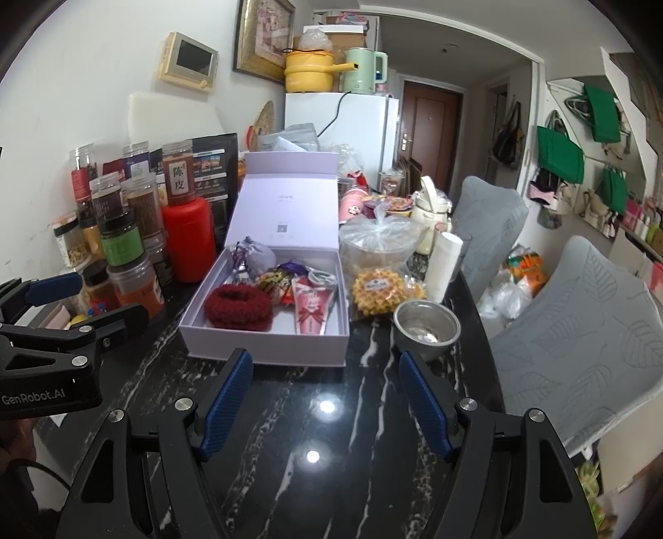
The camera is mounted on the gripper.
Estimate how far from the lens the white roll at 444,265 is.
Its depth is about 41.1 cm.
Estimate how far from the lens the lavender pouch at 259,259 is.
Its depth is about 40.8 cm.
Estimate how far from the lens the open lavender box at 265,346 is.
Its depth is about 30.2 cm.
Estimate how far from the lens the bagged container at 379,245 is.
Its depth is about 42.8 cm.
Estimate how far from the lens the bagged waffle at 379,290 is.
Its depth is about 40.1 cm.
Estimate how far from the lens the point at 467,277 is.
Its depth is about 66.0 cm.
